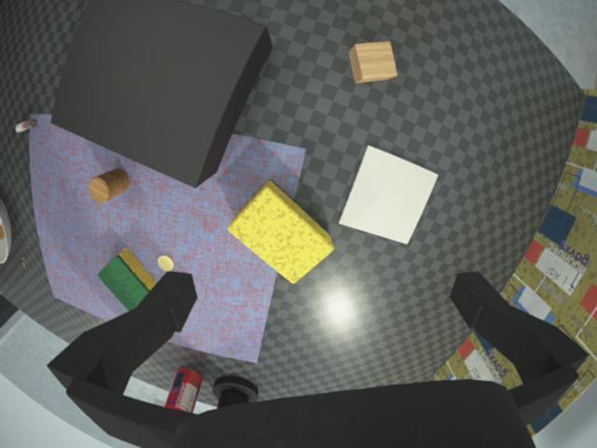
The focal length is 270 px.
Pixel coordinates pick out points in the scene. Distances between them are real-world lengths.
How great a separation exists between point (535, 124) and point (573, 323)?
29.0cm

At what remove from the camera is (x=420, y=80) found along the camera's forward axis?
256mm

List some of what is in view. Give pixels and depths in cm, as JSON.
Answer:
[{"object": "box", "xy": [160, 82], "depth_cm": 19.0}, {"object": "sponge", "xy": [281, 232], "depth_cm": 28.1}, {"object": "cylinder", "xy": [108, 185], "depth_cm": 25.1}, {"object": "coin", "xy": [165, 262], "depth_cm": 33.8}, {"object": "can", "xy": [184, 390], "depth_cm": 37.9}, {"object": "block", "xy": [372, 62], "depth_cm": 21.9}]

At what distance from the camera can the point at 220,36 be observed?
0.178 m

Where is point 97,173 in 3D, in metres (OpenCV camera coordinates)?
(-0.272, -0.069, 0.289)

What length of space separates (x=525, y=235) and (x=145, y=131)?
21.17 inches

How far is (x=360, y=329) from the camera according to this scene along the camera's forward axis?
389mm

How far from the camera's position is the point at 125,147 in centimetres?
21.1

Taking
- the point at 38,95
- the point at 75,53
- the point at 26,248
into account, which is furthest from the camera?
the point at 26,248

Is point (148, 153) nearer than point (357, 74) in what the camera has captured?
Yes

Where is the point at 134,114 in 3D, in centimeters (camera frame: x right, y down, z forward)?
(-14.9, -10.0, 19.9)

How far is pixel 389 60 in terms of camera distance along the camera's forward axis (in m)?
0.218

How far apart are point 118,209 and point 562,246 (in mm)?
656

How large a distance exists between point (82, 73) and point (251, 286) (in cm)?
33.1

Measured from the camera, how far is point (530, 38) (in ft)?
0.708

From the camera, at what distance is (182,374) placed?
0.409 metres

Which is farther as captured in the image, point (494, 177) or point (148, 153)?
point (494, 177)

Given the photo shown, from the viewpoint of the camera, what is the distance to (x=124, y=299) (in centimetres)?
33.1
